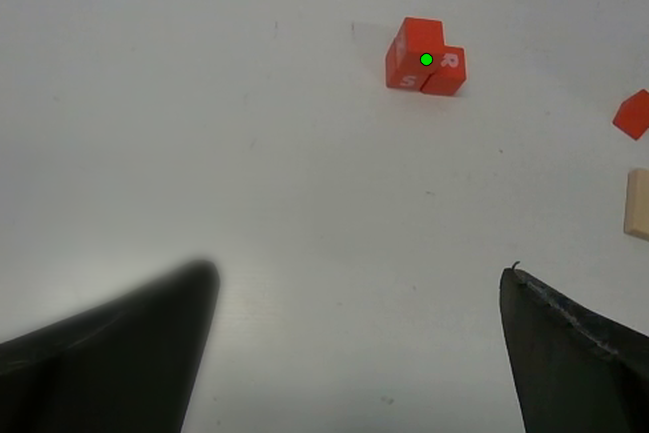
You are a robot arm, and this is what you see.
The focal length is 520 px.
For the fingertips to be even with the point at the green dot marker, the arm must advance 25.6 cm.
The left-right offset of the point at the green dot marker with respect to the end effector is 4.1 cm right.
